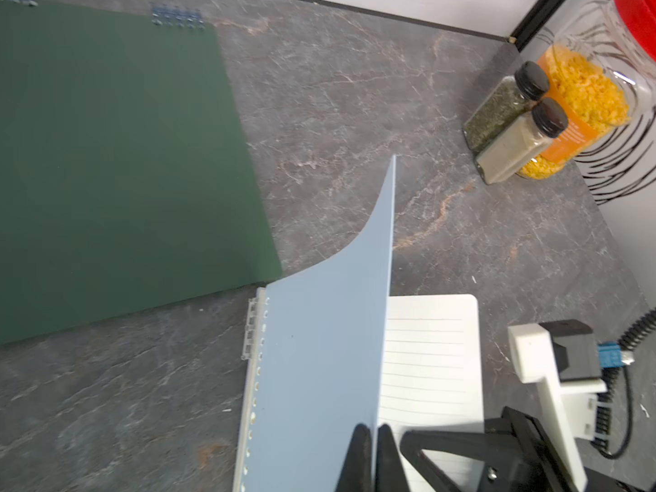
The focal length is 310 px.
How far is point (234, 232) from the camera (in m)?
0.261
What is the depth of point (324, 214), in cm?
30.5
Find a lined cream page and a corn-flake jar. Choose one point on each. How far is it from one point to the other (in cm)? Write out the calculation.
Lined cream page: at (432, 367), depth ≈ 22.9 cm
Corn-flake jar: at (632, 40), depth ≈ 31.1 cm
Difference across the image ≈ 36.1 cm
Depth difference = 31.1 − 22.9 = 8.2 cm
Distance = √(difference across the image² + depth difference²) = √(36.1² + 8.2²) = 37.0 cm
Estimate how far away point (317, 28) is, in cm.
38.3
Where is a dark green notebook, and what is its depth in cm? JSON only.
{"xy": [108, 212], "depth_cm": 22.8}
